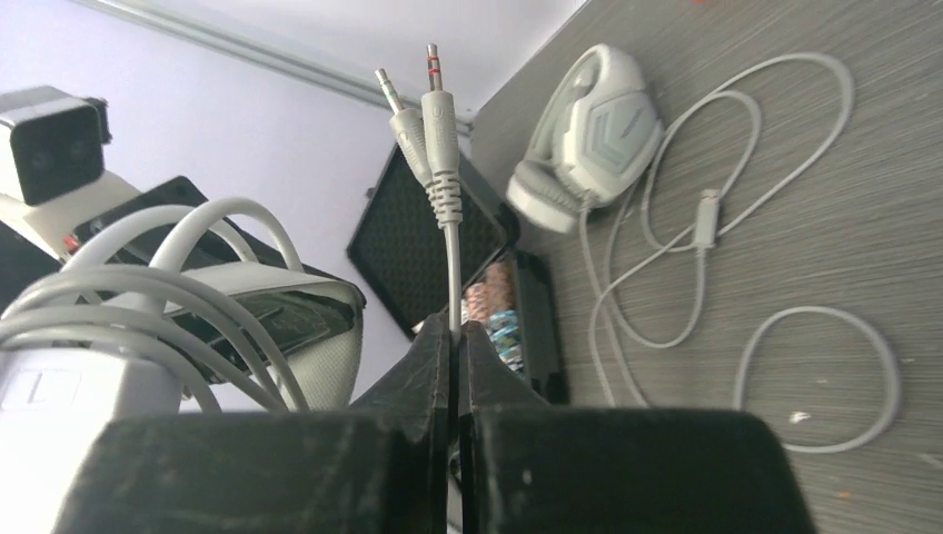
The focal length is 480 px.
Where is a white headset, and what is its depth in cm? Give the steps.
Location: (597, 134)
Endpoints: (539, 226), (639, 67)
Size in the image = sqrt((639 - 539)^2 + (226 - 67)^2) = 188 px
True size: about 17.7 cm
Depth = focal length * true size / size in the image = 480 * 17.7 / 188 = 45.2 cm
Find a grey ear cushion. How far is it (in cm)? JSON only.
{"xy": [535, 180], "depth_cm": 47.9}
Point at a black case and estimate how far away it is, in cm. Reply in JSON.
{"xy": [397, 244], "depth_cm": 77.1}
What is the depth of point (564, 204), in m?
0.467
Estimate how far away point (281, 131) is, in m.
0.858
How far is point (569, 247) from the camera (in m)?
0.566
